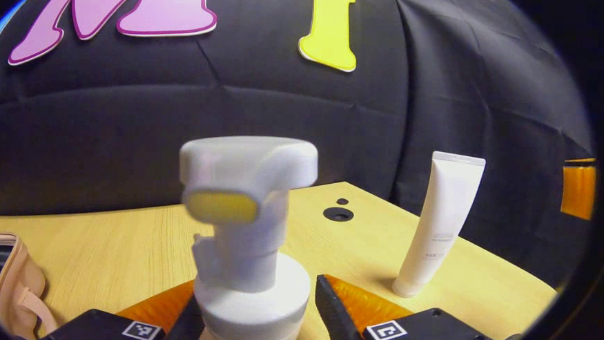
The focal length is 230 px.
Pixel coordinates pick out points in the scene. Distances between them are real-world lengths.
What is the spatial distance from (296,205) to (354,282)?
0.721 ft

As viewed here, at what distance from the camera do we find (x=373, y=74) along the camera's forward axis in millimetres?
499

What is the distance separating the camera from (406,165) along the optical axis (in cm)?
68.2

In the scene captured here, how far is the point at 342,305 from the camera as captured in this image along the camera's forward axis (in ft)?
0.31

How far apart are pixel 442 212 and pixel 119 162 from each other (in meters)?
0.43

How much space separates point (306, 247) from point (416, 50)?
747 mm

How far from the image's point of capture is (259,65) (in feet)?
1.09

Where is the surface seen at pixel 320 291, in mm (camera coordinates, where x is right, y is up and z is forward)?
(15, -87, 123)

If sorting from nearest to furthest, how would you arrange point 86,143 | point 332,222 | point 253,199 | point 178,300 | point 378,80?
point 253,199 → point 178,300 → point 86,143 → point 332,222 → point 378,80

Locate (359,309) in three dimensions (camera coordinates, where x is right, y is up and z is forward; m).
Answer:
(0.032, -0.078, 0.089)

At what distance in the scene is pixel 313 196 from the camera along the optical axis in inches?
18.76

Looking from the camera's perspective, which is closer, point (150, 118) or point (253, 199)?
point (253, 199)

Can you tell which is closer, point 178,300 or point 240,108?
point 178,300

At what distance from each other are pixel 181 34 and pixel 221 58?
0.266 ft

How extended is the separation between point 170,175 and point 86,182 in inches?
6.25

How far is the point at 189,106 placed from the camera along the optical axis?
0.30 metres

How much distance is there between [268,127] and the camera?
0.39m

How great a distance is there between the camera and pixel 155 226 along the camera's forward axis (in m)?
0.29

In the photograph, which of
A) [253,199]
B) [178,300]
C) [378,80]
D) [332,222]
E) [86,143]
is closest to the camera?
[253,199]

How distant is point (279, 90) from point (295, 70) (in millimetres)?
58

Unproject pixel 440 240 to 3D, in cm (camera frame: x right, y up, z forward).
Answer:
(13.8, -7.5, 17.7)

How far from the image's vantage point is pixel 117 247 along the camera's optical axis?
218 mm

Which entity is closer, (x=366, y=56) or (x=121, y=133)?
(x=121, y=133)
